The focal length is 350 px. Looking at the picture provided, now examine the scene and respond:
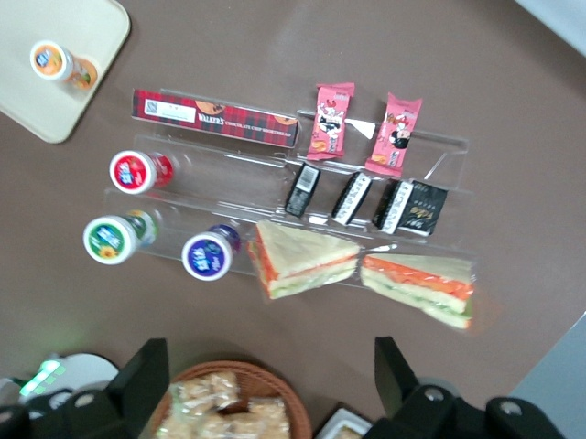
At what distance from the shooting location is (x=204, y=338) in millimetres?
666

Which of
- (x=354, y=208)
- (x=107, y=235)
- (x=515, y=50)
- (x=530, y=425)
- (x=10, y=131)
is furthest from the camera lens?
(x=10, y=131)

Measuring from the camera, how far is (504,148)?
0.598 metres

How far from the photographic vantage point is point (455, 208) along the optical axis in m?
0.613

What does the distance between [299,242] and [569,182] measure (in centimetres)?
50.5

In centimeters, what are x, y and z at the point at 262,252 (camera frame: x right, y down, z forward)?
(-4.1, 3.9, 41.9)

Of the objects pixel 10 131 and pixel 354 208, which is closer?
pixel 354 208

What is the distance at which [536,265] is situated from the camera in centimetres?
62.5

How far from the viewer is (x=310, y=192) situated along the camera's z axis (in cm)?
47.8

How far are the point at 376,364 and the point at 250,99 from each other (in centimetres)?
54.3

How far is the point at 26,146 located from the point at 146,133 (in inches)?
8.70

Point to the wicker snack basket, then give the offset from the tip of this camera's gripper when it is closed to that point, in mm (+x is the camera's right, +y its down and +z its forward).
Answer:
[230,402], offset (-109, 273, 470)

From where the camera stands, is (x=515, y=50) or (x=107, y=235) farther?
(x=515, y=50)

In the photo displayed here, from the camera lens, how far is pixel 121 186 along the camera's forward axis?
45.6 cm

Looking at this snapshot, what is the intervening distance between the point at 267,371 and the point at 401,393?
1.885ft

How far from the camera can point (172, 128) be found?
59.4 centimetres

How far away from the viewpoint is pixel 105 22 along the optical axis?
1.925 feet

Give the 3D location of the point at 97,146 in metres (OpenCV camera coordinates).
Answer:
(-0.353, -0.130, 0.619)
